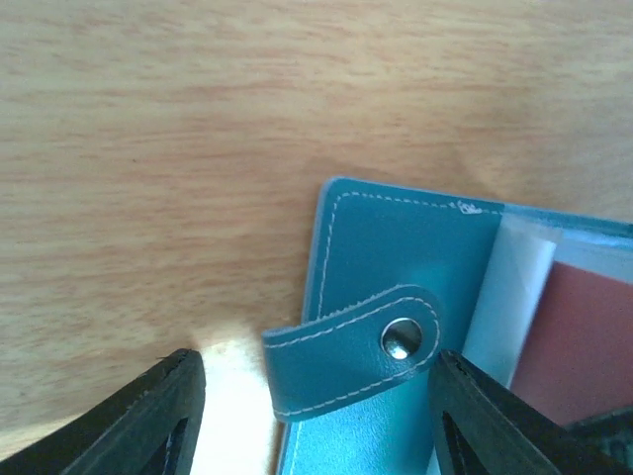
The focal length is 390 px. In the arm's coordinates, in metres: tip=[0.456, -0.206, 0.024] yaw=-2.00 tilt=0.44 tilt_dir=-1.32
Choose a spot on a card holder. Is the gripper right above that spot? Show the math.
Card holder: pixel (458, 266)
Where the gripper would land: (316, 371)
Error right in the image ≈ 0.045 m
Error up in the image ≈ 0.022 m
Image right, in the arm's axes = (cos(yaw), sin(yaw)) = (cos(-2.00), sin(-2.00)) = (-0.416, -0.909)
Image up, in the arm's axes = (-sin(yaw), cos(yaw)) = (0.909, -0.416)
Move = error right × image right + error up × image up = 0.045 × (-0.416, -0.909) + 0.022 × (0.909, -0.416) = (0.001, -0.050) m
Target = tip + move = (0.456, -0.206) + (0.001, -0.050) = (0.457, -0.256) m
Length of the move = √(0.001² + (-0.050)²) = 0.050 m
Lined up (within 0.02 m)? 0.050 ≥ 0.02, so no
